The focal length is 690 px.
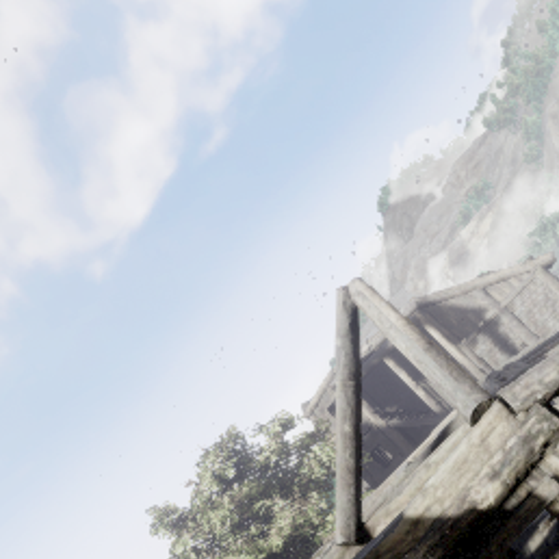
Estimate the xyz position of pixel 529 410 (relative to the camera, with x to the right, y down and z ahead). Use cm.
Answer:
(299, 157, 793)

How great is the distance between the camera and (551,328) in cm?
3043

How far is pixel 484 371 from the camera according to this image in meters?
29.2

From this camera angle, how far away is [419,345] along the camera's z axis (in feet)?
32.4

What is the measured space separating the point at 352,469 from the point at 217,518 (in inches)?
583

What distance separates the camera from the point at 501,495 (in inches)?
307

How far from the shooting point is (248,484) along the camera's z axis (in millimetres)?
25806

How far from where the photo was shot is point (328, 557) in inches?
488

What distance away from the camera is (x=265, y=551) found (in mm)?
23399

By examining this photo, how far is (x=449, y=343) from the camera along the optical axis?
97.3 ft

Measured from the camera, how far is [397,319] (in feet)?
35.5

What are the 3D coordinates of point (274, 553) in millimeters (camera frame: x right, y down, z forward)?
(-209, 9859, 23598)

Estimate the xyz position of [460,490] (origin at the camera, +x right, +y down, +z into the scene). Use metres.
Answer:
(2.20, 2.57, 7.98)
